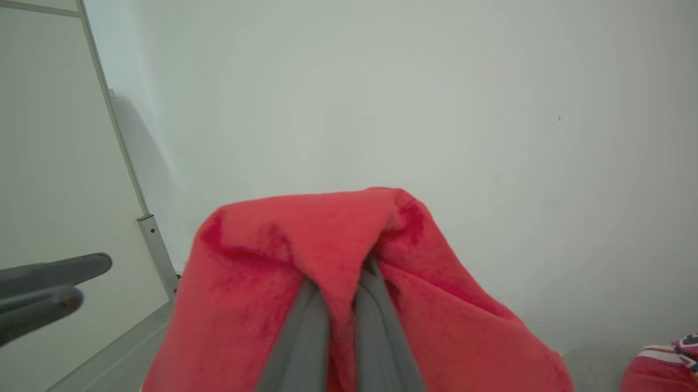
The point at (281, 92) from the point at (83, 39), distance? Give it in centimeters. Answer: 39.4 cm.
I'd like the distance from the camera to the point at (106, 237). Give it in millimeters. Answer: 625 mm.
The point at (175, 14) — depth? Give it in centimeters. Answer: 67.9 cm.
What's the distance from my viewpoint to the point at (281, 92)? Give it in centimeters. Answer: 63.5 cm.
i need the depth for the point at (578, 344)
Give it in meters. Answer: 0.551 m.
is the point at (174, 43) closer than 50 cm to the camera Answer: Nope.
